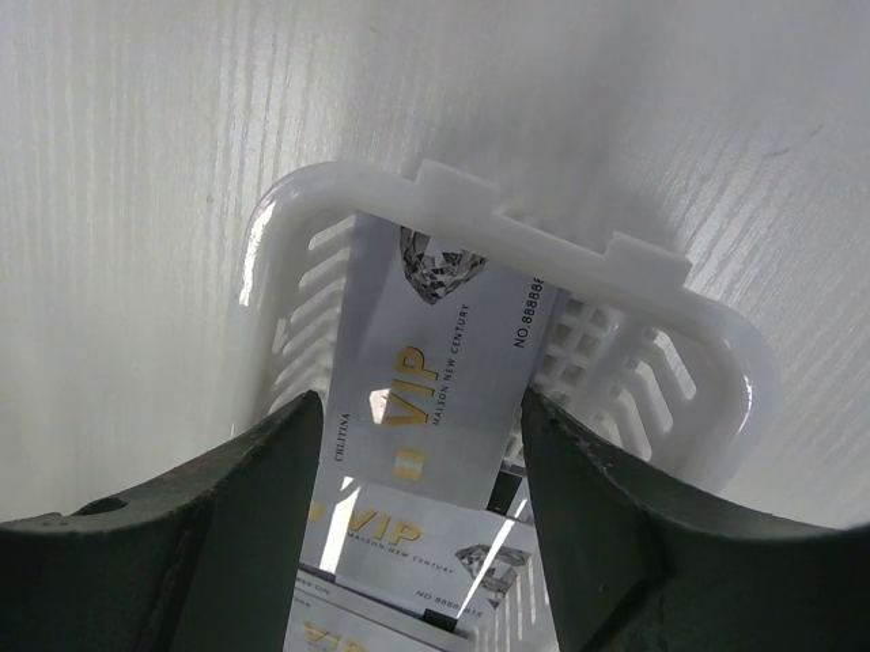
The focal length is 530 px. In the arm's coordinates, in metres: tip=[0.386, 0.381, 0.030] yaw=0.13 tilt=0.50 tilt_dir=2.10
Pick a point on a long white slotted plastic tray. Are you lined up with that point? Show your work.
Long white slotted plastic tray: pixel (654, 363)
Spot straight below the gripper: (421, 402)
Offset right in the picture ≈ 0.059 m
Offset up in the picture ≈ 0.018 m
Picture right, in the arm's axes = (cos(yaw), sin(yaw)) = (cos(0.13), sin(0.13)) = (0.992, 0.130)
Picture up, in the arm's axes = (-sin(yaw), cos(yaw)) = (-0.130, 0.992)
Move = offset right × picture right + offset up × picture up = 0.059 × (0.992, 0.130) + 0.018 × (-0.130, 0.992) = (0.056, 0.026) m
New position = tip + move = (0.386, 0.381) + (0.056, 0.026) = (0.442, 0.407) m
Distance to move = √(0.056² + 0.026²) = 0.062 m
Lined up (within 0.02 m)? 0.062 ≥ 0.02, so no
